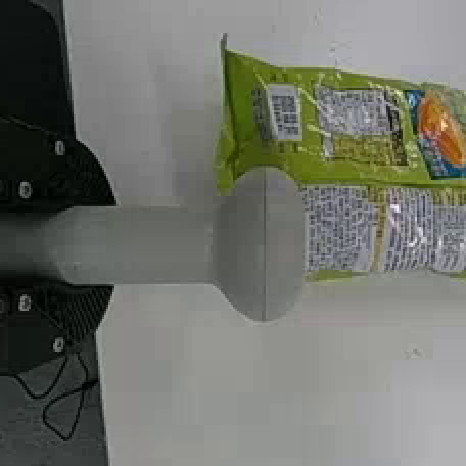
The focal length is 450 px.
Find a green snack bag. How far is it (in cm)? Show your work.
Location: (373, 137)
Endpoints: (363, 272), (376, 78)
Span in pixels = sqrt((376 - 363)^2 + (272 - 78)^2) = 194 px
True span ≈ 14.0 cm
Depth = focal length * true span / span in pixels = 450 * 14.0 / 194 = 32.5 cm
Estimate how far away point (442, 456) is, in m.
0.308
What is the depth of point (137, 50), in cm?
31.7
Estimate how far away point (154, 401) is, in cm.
26.0
